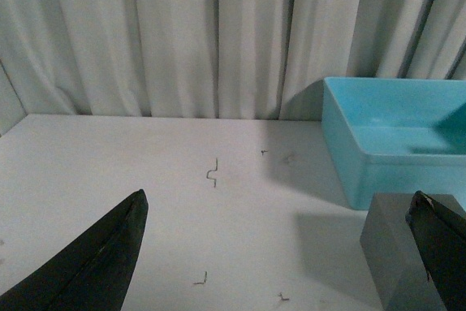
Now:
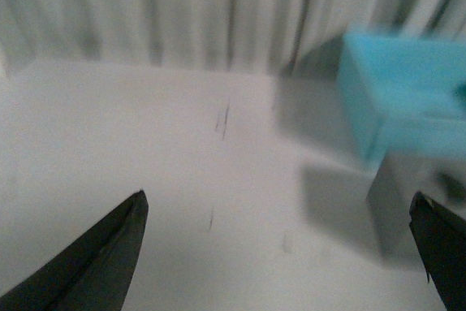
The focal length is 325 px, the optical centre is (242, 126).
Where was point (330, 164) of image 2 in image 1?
[321, 207]
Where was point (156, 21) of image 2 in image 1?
[144, 77]
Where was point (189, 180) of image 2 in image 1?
[181, 233]
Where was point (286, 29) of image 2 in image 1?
[270, 78]
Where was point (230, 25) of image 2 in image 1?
[215, 77]
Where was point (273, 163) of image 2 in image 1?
[265, 210]
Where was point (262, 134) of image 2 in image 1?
[252, 181]
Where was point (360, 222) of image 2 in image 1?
[356, 265]
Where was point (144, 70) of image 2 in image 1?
[134, 124]
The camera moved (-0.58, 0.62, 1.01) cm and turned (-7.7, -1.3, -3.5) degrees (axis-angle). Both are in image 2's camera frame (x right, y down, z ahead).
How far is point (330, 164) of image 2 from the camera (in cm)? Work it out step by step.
Same point in image 1: (321, 207)
Lens distortion: small
Corrected for the turn = (321, 207) rotated by (7.7, 1.3, 3.5) degrees = (323, 167)
Shift in x = 323 - 330 = -7 px, too small to triangulate
Depth by eye ≈ 44.5 cm
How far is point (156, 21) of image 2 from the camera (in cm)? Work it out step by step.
Same point in image 1: (144, 77)
Lens distortion: small
Corrected for the turn = (144, 77) rotated by (7.7, 1.3, 3.5) degrees = (154, 26)
Shift in y = 26 - 21 = 5 px, too small to triangulate
Depth by eye ≈ 58.0 cm
